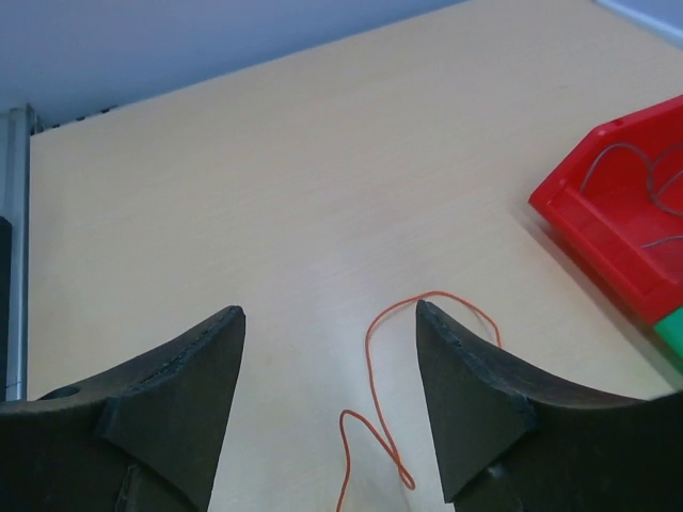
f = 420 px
Is the spot at pixel [164, 396] or is the spot at pixel [318, 68] the farther one from the camera? Answer in JSON.
=> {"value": "spot at pixel [318, 68]"}
Say how far the spot at pixel [410, 252] is from the spot at pixel [478, 33]. Give it in m. Answer in JSON.
=> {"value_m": 0.350}
how far away is the spot at pixel [219, 60] from the camera in this shot
Give it in m. Answer in JSON.
=> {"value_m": 0.541}
Give me the direct distance from the spot at pixel [318, 68] to the spot at pixel [219, 60]. Give it in m. Answer in JSON.
=> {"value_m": 0.140}
Depth reading at the spot at pixel [410, 252] (m)? Answer in JSON.
=> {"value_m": 0.334}
Compute the norm of the vector from the spot at pixel [218, 490] to the spot at pixel [404, 339]. Give it in m. Answer in JSON.
=> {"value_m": 0.149}
Looking at this photo, what's the depth of the spot at pixel [478, 33] (m)? Answer in JSON.
=> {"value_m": 0.519}
Is the spot at pixel [218, 490] farther from the camera than the spot at pixel [404, 339]? Answer in JSON.
=> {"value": false}
